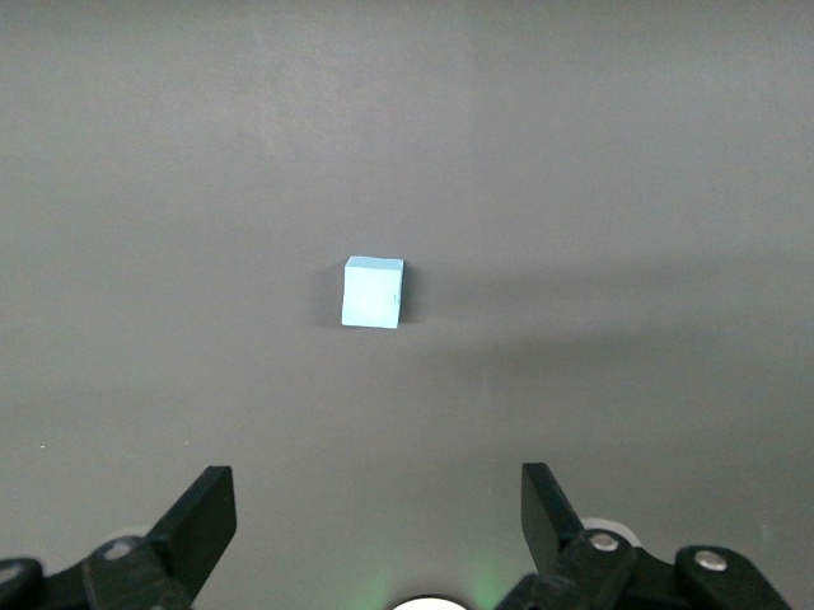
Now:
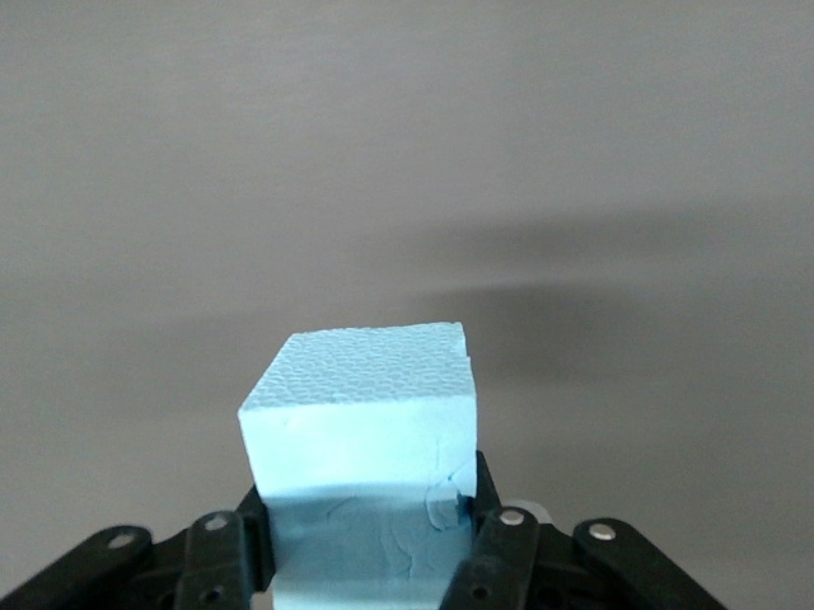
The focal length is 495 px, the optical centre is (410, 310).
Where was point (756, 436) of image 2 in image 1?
[648, 356]
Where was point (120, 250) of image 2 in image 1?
[234, 234]
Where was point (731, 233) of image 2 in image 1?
[621, 221]
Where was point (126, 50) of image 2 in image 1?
[250, 110]
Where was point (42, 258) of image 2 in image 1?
[182, 239]
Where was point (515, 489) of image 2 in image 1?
[492, 398]
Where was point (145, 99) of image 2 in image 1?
[259, 139]
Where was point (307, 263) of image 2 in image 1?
[356, 242]
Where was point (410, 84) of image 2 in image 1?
[423, 131]
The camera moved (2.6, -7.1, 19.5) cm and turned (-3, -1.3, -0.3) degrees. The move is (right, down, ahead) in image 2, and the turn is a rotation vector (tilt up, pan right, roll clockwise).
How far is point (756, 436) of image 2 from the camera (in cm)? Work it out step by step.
Same point in image 1: (648, 356)
Lens distortion: small
With the camera's turn undone = (648, 356) rotated by (3, 1.3, 0.3) degrees = (661, 332)
Parallax in y = 332 - 436 = -104 px
Pixels from centre = 332 - 310 = 22 px
Depth = (focal length · move down - pixels from centre · move ahead) / parallax = (495 · (-7.1) - 22 · 19.5) / (-104) = (-3514.5 - 429) / (-104) = -3943.5 / (-104) = 37.9 cm
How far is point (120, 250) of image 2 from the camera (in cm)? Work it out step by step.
Same point in image 1: (234, 234)
Lens distortion: small
With the camera's turn undone = (234, 234) rotated by (3, 1.3, 0.3) degrees = (245, 207)
Parallax in x = 245 - 120 = 125 px
Pixels from centre = 245 - 410 = -165 px
Depth = (focal length · move right - pixels from centre · move ahead) / parallax = (495 · 2.6 - (-165) · 19.5) / 125 = (1287 - (-3217.5)) / 125 = 4504.5 / 125 = 36.0 cm
